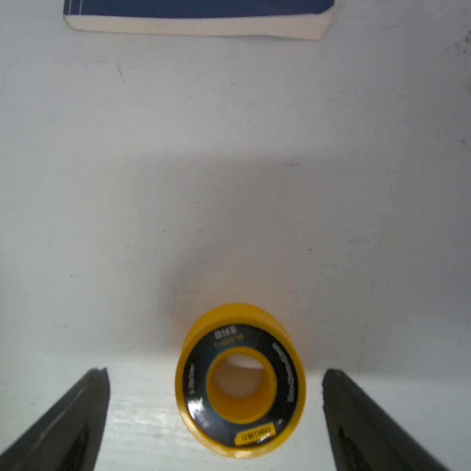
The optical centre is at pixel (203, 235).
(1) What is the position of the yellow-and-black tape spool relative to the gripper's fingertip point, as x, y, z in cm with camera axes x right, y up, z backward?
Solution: 1.3, -2.4, -1.4
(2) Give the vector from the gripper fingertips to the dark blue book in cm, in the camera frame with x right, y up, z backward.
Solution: 3.8, 14.4, -2.8
